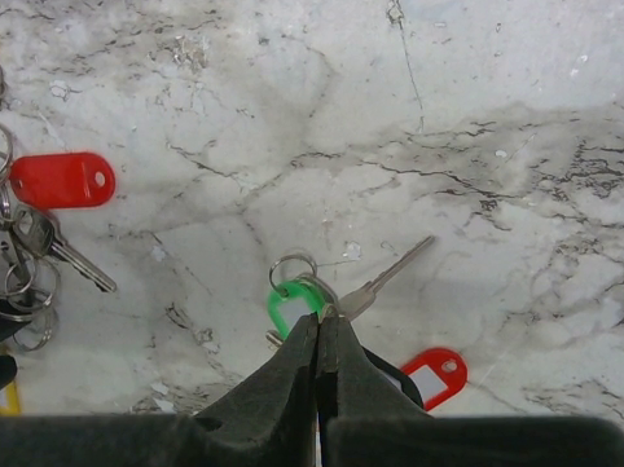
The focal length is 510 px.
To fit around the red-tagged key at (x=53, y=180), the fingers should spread 0.022 meters.
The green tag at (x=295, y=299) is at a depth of 0.201 meters.
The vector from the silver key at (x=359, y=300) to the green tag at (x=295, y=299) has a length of 0.025 meters.
